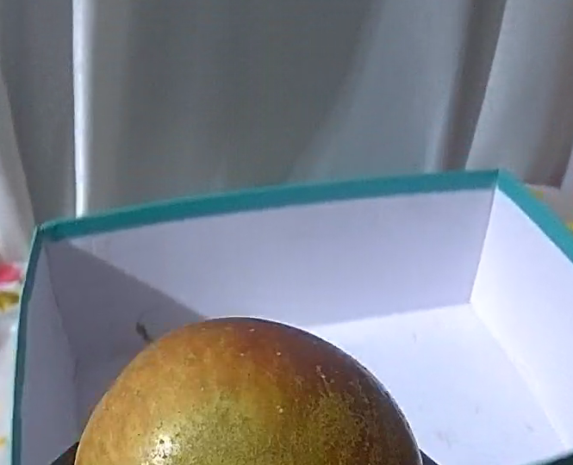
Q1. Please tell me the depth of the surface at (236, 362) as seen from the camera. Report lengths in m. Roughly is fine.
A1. 0.10m.

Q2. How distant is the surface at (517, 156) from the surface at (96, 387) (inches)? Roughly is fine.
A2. 16in.

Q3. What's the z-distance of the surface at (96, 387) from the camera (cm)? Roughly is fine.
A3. 38cm.

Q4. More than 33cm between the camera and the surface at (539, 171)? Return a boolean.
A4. True

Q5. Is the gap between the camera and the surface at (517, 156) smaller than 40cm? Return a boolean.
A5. False

